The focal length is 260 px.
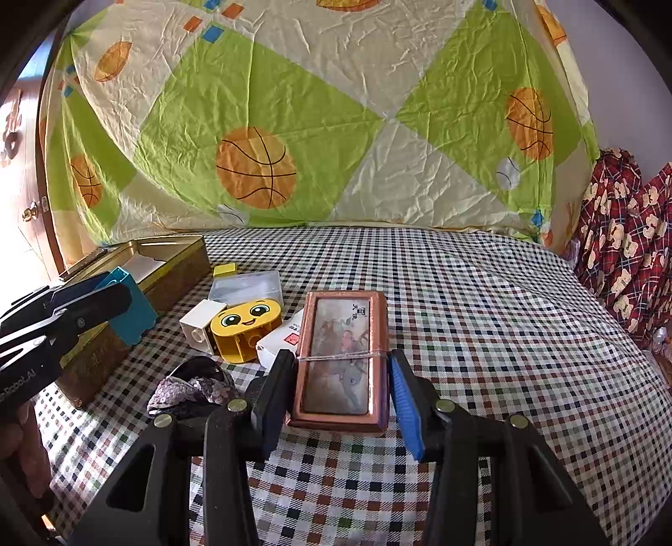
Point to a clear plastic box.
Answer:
[246,286]

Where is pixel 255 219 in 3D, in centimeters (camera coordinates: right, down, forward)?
(-16.5, -13.8, 48.0)

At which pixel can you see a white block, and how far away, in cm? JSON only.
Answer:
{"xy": [200, 322], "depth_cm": 19.4}

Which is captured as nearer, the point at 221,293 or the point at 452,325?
the point at 452,325

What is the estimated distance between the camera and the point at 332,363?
10.9cm

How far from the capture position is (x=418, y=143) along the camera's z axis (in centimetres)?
38.4

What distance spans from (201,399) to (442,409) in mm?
139

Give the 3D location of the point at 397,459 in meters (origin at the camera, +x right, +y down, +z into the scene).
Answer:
(0.035, 0.102, 0.127)

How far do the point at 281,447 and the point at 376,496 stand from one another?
0.065m

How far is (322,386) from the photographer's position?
0.337ft

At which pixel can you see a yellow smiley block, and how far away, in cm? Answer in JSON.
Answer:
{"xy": [244, 326], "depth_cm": 19.2}

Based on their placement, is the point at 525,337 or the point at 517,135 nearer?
the point at 525,337

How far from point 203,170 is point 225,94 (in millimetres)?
154

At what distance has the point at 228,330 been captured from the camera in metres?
0.187

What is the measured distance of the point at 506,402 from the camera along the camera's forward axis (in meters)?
0.152

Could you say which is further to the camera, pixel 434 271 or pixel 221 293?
pixel 434 271

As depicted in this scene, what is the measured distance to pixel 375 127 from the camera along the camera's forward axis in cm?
37.3

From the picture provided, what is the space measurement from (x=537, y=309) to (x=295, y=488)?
315 mm

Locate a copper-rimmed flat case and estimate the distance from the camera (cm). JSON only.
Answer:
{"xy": [341, 357], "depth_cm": 11.1}

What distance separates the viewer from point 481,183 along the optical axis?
40.9cm

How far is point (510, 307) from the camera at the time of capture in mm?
258
